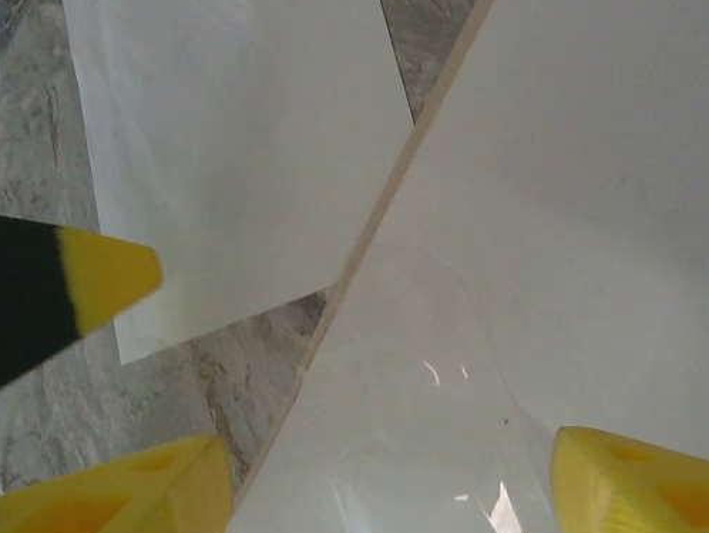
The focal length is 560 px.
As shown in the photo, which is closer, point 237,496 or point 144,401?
point 237,496

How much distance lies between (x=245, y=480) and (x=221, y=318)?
2.70 inches

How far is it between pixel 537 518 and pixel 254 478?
4.84 inches

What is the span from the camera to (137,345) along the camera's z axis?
0.292 meters

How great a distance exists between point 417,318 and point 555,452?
3.53 inches

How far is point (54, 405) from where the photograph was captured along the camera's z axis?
1.178 ft

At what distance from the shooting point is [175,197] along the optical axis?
268 mm

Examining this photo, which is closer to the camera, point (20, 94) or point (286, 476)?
point (286, 476)

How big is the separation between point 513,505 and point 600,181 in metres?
0.094

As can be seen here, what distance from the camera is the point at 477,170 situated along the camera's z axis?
0.163 meters

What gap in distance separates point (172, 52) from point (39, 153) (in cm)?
15.8

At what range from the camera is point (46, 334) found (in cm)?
17.0

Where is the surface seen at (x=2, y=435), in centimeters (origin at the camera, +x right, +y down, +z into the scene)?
(-25.4, 12.2, 41.7)

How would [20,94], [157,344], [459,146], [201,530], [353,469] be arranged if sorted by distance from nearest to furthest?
[201,530]
[459,146]
[353,469]
[157,344]
[20,94]

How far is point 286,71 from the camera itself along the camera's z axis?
217 millimetres

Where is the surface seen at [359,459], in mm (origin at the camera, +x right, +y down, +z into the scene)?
(2, 67, 196)

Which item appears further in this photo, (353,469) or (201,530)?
(353,469)

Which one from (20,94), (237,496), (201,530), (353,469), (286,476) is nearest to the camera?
(201,530)

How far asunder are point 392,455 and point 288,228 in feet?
0.301

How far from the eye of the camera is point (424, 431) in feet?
0.583

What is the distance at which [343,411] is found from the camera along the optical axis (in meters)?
0.200

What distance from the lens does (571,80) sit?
5.69 inches

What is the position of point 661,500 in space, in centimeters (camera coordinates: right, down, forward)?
(3.7, 2.8, 6.6)
